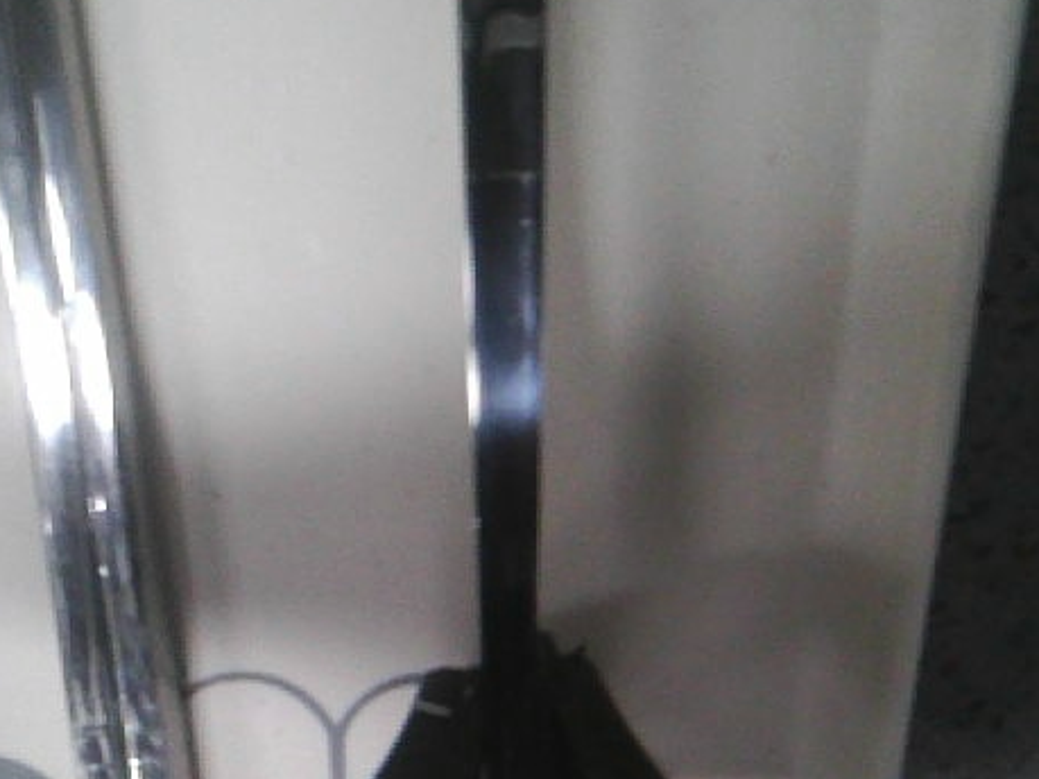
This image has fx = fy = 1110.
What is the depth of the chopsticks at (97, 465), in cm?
12.2
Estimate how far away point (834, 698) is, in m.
0.13
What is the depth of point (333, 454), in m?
0.12
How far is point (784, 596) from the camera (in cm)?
12.5
